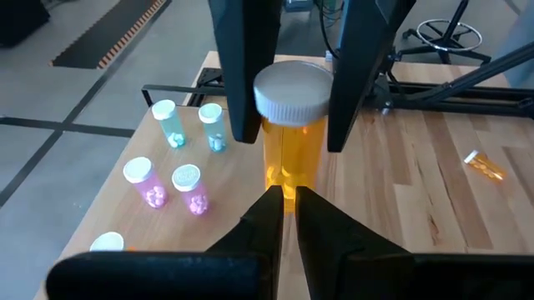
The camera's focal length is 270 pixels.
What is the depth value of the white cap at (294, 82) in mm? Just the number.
99

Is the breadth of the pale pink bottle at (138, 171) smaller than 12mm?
Nope.

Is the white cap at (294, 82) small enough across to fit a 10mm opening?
Nope.

